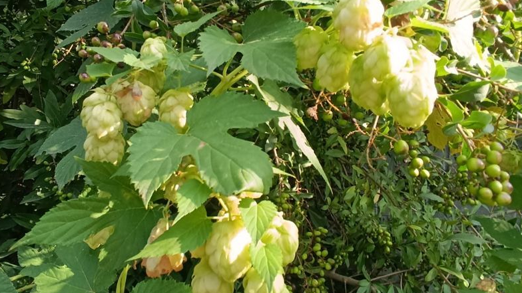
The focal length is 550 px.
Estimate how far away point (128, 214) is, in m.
0.33
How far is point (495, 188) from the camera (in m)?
0.35
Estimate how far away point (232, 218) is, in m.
0.32
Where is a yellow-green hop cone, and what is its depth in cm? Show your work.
Pixel: (413, 91)
Edge pixels: (404, 125), (425, 49)
Span in the image = sqrt((425 - 404)^2 + (125 - 49)^2) = 79 px
Actual span: about 4.0 cm
Depth = focal length * actual span / span in the image = 550 * 4.0 / 79 = 27.8 cm
